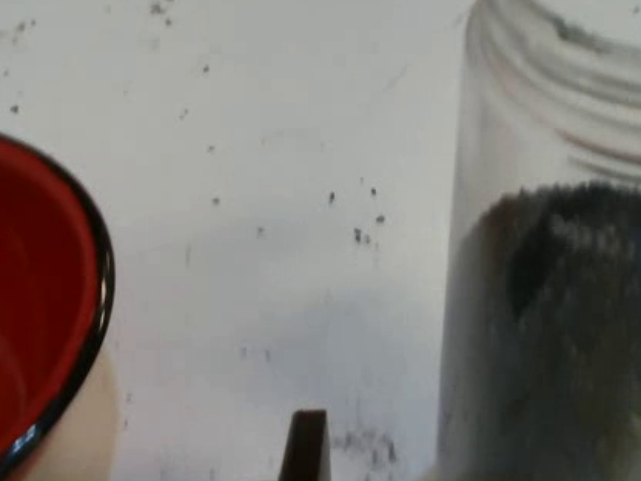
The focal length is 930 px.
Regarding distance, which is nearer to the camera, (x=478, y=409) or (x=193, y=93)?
(x=478, y=409)

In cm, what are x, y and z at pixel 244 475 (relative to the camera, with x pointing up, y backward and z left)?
(-7.2, -28.2, 2.3)

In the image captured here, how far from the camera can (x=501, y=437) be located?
199 mm

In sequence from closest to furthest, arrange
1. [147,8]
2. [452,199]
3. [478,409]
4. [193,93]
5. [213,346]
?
[478,409] → [213,346] → [452,199] → [193,93] → [147,8]

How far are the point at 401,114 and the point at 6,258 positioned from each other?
16.6 cm

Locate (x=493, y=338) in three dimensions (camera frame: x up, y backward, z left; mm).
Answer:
(-20, -184, -35)

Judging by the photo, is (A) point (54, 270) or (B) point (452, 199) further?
(B) point (452, 199)

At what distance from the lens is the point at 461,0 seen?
0.437 meters

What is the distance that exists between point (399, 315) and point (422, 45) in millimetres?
150

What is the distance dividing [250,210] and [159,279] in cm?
4.5

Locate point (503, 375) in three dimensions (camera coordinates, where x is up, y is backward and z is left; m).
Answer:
(-0.027, -0.187, -0.037)

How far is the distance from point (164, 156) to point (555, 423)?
23.4 centimetres

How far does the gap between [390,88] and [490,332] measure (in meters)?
0.230

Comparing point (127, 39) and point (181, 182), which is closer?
point (181, 182)

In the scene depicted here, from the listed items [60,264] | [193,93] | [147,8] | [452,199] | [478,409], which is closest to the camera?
[478,409]

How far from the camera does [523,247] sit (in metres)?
0.170

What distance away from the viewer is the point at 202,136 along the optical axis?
0.386 meters

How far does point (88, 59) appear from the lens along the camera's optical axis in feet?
1.394

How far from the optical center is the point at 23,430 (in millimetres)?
229

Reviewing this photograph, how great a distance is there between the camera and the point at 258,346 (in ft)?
1.031

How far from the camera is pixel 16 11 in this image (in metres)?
0.453

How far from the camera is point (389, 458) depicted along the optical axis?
282 millimetres

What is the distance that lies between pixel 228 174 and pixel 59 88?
3.77 inches
